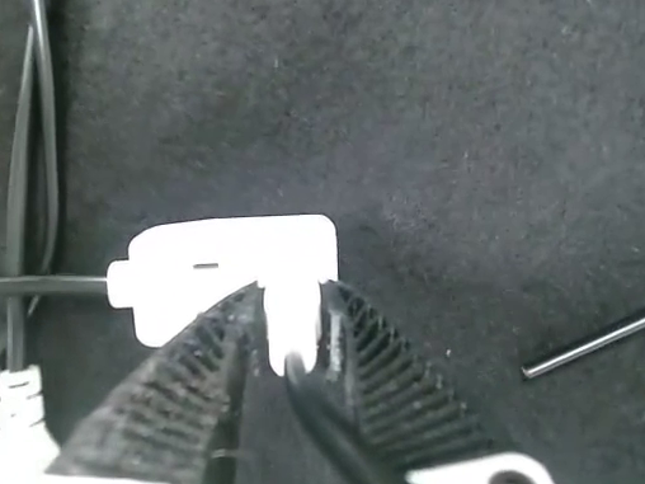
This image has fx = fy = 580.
Q: Please tell me the depth of the white socket located at (225, 264) as seen from the camera. Answer in millimeters.
A: Around 134mm
Q: Camera-to-point at (283, 413) range, in millimeters?
A: Around 157mm
Q: How do the point at (436, 248) and the small white plug located at (295, 324) compare, which is closer to the camera?
A: The small white plug located at (295, 324)
Q: What is the distance between the camera and the point at (603, 125), in millimeters?
A: Around 146mm
Q: Need depth of the point at (522, 71) from the camera. Answer in millimeters.
A: Around 144mm
